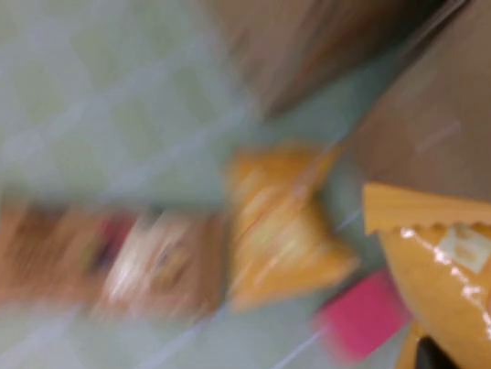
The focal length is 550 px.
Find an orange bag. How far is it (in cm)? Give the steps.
Position in the image: (288, 255)
Edges: (266, 152), (297, 295)
Size in the image = sqrt((297 - 266)**2 + (295 - 152)**2) = 146 px
Actual size ~ 9.3 cm
Distance = focal length * actual size / size in the image = 550 * 9.3 / 146 = 35.0 cm
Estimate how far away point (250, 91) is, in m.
0.35
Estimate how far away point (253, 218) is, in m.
0.34
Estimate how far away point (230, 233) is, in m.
0.35
